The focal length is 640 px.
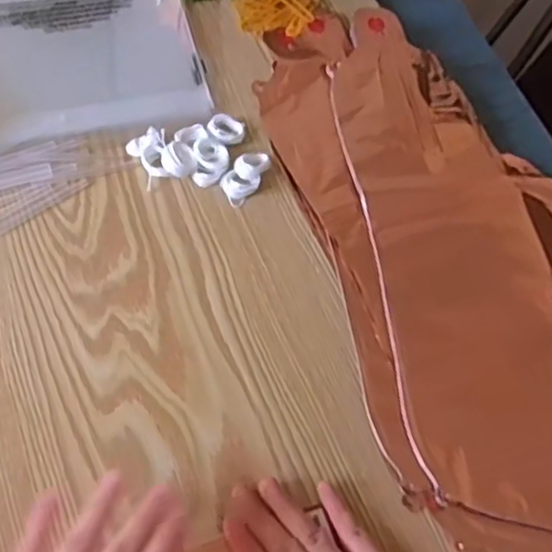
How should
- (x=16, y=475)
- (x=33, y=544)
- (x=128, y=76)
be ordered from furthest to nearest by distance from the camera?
1. (x=128, y=76)
2. (x=16, y=475)
3. (x=33, y=544)

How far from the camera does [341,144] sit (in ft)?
1.74

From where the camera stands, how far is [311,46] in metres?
0.56

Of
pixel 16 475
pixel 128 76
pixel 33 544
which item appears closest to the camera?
pixel 33 544

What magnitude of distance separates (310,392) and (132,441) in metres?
0.12

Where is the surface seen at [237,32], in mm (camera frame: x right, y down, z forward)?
(-37, -209, 556)

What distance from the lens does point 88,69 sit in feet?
1.67

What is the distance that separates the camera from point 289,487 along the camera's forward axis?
1.363 ft

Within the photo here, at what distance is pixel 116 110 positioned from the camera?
1.650ft

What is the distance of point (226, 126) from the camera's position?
0.51m

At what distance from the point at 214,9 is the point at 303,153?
0.535 feet

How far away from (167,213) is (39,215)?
0.314ft

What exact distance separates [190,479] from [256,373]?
8.4cm

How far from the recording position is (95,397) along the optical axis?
407 mm

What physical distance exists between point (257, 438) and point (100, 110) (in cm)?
28.3

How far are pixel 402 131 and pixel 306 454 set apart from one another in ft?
0.89

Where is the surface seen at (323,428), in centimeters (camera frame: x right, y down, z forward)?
(2.8, 10.1, 43.7)

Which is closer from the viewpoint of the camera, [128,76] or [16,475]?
[16,475]

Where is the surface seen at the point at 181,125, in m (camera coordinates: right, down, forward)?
(-0.077, -0.120, 0.506)

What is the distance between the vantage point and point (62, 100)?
492 millimetres

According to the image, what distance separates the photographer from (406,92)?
0.55 metres

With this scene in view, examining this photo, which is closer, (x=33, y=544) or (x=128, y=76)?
(x=33, y=544)
